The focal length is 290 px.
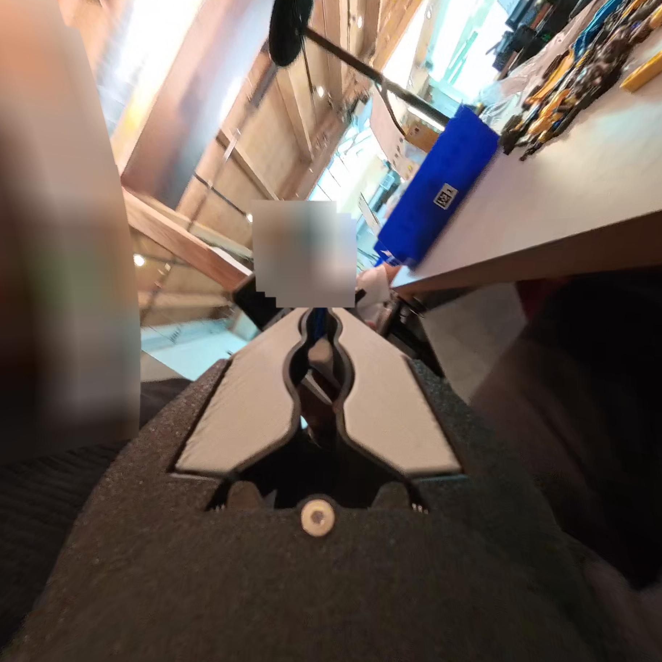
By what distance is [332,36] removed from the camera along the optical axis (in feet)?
15.297

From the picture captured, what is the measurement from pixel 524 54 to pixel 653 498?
0.942 metres

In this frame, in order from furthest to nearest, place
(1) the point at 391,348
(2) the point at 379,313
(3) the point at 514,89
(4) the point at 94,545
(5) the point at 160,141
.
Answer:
1. (5) the point at 160,141
2. (2) the point at 379,313
3. (3) the point at 514,89
4. (1) the point at 391,348
5. (4) the point at 94,545

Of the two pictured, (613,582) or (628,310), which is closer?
(613,582)

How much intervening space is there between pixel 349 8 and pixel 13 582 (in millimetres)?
6816

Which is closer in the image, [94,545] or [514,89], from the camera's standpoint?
[94,545]

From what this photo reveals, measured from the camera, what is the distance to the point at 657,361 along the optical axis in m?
0.220

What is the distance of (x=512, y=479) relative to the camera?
2.48 inches

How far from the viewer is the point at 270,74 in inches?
133.89

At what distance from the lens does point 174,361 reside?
13.796 ft

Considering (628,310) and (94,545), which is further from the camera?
(628,310)

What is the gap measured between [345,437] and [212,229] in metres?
5.310

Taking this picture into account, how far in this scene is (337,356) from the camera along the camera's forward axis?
0.346 ft

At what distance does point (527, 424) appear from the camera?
283 millimetres

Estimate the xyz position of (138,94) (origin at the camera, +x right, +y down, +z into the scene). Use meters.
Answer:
(-1.351, -1.649, 2.027)

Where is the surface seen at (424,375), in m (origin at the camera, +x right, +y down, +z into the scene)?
(0.029, 0.014, 0.091)

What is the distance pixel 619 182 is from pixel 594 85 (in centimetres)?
17.4

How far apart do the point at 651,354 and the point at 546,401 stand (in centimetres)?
8.3

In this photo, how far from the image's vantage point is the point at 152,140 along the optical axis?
89.48 inches

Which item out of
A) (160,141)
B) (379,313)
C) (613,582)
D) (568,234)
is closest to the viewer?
(568,234)

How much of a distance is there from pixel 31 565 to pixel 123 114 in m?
2.483

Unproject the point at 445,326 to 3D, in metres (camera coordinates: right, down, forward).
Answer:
(0.383, -0.012, 0.997)

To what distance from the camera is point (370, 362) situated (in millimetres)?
95
